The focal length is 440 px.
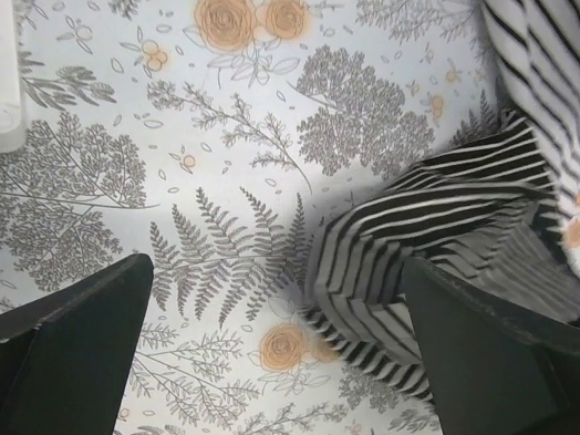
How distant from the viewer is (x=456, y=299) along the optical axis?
0.349ft

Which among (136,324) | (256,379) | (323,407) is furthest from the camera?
(323,407)

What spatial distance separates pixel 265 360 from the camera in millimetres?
332

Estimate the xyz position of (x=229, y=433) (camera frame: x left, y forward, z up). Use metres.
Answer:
(0.046, 0.333, -0.166)

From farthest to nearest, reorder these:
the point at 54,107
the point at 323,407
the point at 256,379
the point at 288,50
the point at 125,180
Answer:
the point at 323,407 → the point at 256,379 → the point at 288,50 → the point at 125,180 → the point at 54,107

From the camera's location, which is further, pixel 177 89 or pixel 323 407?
pixel 323 407

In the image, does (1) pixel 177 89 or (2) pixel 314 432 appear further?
(2) pixel 314 432

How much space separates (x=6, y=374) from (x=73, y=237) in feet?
0.682

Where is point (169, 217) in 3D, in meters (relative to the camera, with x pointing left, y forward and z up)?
(0.079, 0.282, 0.000)

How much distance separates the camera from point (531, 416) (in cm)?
7.6

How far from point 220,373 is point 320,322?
83mm

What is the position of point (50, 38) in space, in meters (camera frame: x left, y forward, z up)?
(0.134, 0.237, 0.100)

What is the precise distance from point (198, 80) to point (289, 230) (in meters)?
0.121

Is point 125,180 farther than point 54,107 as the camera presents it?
Yes

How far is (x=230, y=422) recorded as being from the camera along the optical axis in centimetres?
33.1

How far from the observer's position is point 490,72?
36.3 centimetres

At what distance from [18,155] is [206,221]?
117mm

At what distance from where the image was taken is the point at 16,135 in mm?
217

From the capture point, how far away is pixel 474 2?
0.343 meters

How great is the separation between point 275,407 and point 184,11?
294 millimetres

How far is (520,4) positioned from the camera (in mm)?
329

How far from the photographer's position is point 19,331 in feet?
0.264

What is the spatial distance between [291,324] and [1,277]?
0.197 metres
